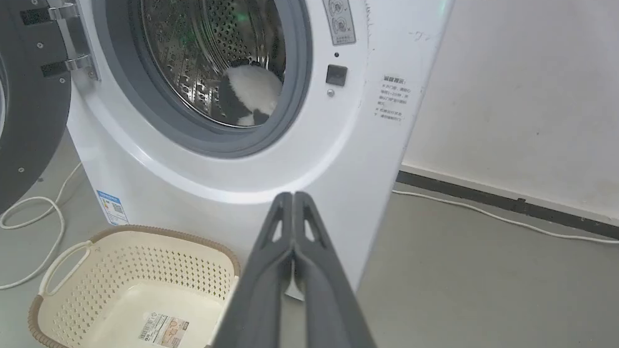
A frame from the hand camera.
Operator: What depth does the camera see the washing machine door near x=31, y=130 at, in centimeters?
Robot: The camera is 41.6 centimeters from the washing machine door near x=31, y=130.
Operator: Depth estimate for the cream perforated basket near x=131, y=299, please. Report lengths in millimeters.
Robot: Estimated at 589 millimeters.
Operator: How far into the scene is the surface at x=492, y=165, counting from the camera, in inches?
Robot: Depth: 34.5 inches.
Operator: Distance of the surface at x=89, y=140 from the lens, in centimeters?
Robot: 55.0 centimeters from the camera.
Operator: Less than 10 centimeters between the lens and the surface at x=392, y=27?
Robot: No.
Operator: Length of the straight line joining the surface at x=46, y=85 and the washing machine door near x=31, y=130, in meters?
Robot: Approximately 0.071 meters.
